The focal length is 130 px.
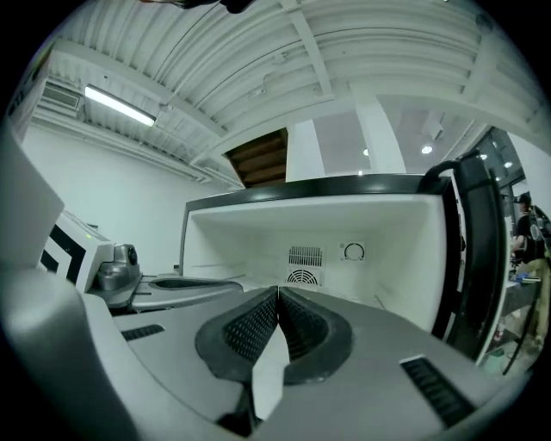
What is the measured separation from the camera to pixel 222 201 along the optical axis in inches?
8.72

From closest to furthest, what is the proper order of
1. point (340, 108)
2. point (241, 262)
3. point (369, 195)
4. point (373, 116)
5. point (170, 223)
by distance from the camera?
point (369, 195)
point (241, 262)
point (373, 116)
point (340, 108)
point (170, 223)

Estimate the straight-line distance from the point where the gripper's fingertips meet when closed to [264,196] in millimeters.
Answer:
122

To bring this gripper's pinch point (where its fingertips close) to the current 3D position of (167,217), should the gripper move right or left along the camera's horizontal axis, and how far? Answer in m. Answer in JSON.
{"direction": "left", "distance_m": 2.838}

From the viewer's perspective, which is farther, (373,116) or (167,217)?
(167,217)

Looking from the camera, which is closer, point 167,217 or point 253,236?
point 253,236

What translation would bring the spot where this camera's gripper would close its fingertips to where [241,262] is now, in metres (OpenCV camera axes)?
(-0.102, 0.072, 0.291)

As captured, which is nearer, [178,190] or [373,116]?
[373,116]

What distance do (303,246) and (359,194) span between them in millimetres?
240

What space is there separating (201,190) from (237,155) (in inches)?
73.48

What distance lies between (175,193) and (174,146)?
122.2 centimetres

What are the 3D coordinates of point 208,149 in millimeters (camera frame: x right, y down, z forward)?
(-1412, -1552, 2353)

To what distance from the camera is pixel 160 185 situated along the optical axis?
2641mm

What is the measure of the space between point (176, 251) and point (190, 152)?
2612 mm

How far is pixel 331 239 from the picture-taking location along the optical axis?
0.323m

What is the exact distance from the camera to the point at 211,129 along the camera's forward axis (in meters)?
1.912

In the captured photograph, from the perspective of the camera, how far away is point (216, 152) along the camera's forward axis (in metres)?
2.456

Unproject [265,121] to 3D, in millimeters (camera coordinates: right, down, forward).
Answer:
(-156, -1554, 1683)

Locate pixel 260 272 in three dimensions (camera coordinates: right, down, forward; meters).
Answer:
(-0.049, 0.158, 0.398)

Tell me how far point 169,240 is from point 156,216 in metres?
0.712

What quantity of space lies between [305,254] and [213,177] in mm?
3841

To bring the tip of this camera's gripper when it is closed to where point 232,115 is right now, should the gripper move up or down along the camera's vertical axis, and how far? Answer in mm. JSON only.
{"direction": "up", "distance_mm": 1945}

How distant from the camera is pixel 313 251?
339 millimetres

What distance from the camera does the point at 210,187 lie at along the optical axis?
392.3 centimetres

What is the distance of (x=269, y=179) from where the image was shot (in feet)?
9.669

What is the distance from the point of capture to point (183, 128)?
194.6 cm

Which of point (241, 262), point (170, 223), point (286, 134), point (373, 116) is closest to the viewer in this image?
point (241, 262)
